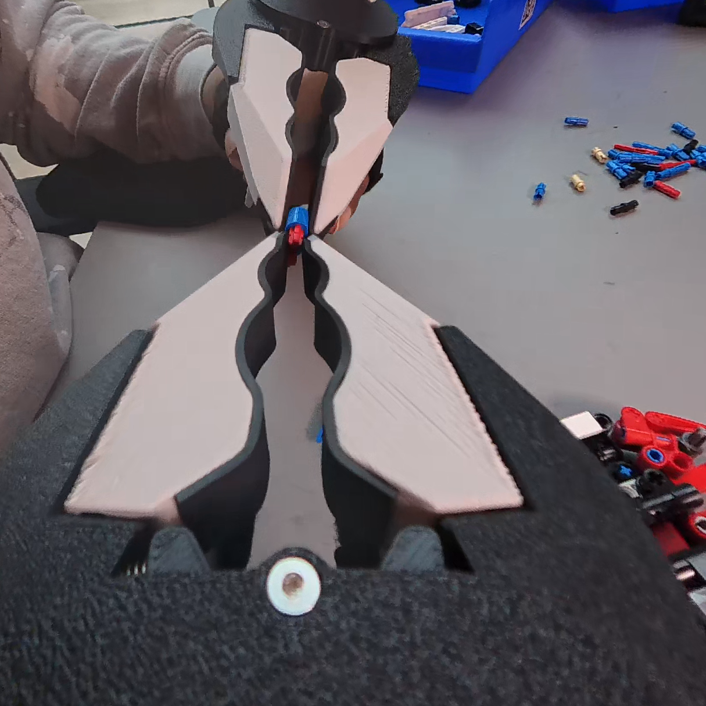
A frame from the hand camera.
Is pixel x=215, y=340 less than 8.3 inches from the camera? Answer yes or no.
Yes.
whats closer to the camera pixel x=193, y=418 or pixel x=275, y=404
Pixel x=193, y=418.
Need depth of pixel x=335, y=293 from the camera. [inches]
Roughly 4.2 inches.
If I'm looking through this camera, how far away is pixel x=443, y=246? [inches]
Roughly 11.3 inches.
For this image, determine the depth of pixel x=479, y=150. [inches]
Roughly 13.6 inches.
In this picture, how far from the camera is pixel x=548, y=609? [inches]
Roughly 2.3 inches.
